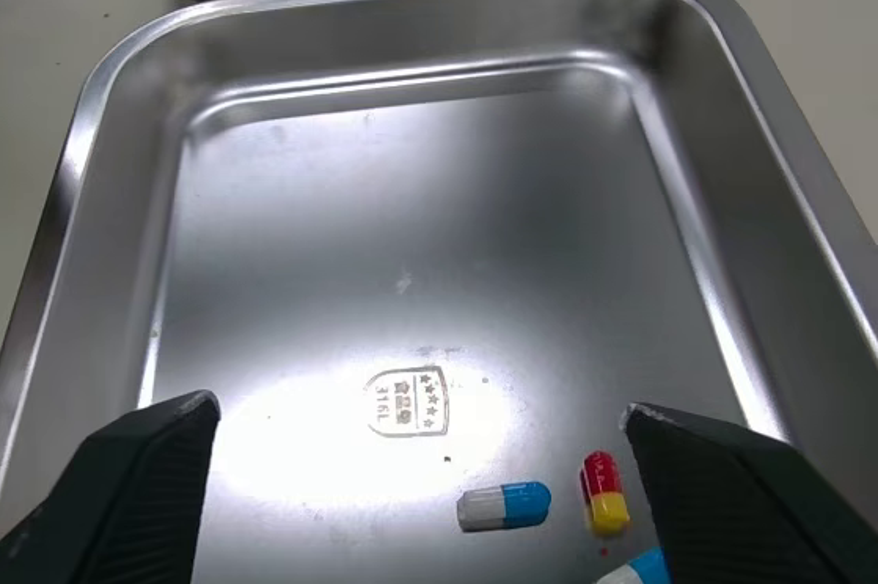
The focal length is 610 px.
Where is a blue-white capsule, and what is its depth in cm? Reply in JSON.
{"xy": [512, 504], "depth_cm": 14.6}
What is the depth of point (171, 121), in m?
0.220
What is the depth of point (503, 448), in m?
0.156
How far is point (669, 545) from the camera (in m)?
0.090
